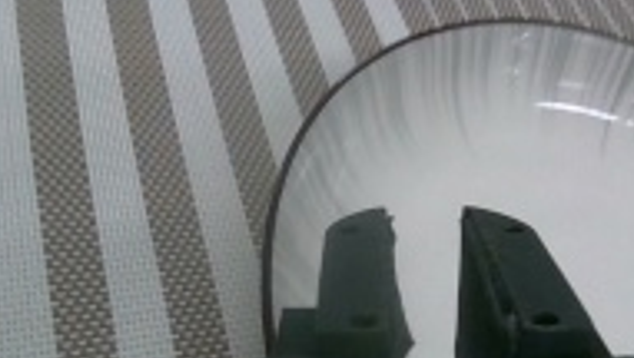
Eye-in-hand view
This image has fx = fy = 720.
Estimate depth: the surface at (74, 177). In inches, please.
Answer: It's 6.7 in away.
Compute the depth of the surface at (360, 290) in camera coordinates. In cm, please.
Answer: Close to 8.5 cm.
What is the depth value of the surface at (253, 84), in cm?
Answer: Its depth is about 20.3 cm.
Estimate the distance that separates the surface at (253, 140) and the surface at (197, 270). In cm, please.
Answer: Best guess: 4.2 cm.
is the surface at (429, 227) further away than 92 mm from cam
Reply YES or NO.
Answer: YES
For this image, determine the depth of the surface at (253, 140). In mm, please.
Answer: The camera is 191 mm from the surface at (253, 140).
